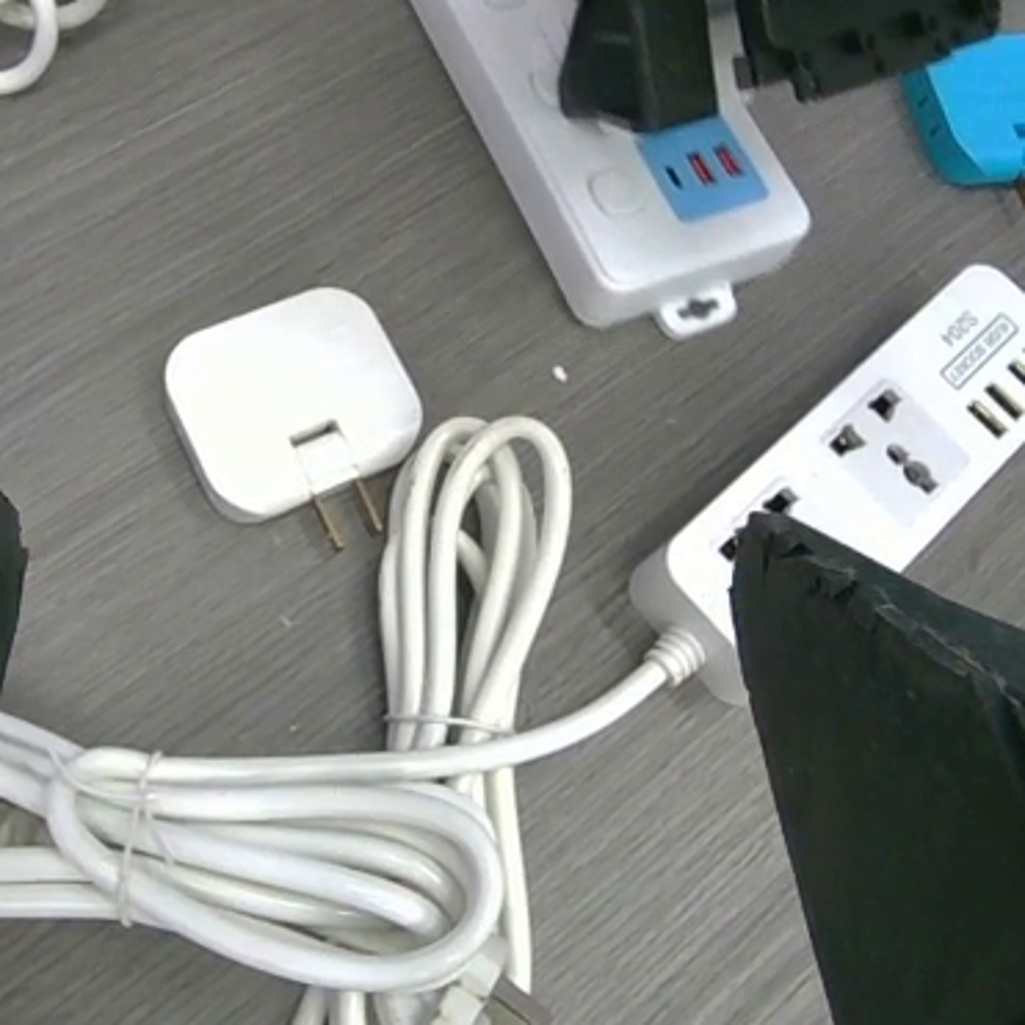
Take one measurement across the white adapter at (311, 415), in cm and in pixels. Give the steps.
Actual span ~ 6.5 cm
Endpoints: (198, 472), (403, 369)
Apparent span = sqrt((403 - 198)**2 + (472 - 369)**2) = 229 px
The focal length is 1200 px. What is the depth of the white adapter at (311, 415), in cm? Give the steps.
Depth = focal length * actual span / apparent span = 1200 * 6.5 / 229 = 34.1 cm
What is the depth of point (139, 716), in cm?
31.2
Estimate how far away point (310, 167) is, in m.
0.388
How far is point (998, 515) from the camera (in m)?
0.375
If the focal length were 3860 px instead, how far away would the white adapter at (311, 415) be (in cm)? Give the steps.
Depth = focal length * actual span / apparent span = 3860 * 6.5 / 229 = 109.6 cm
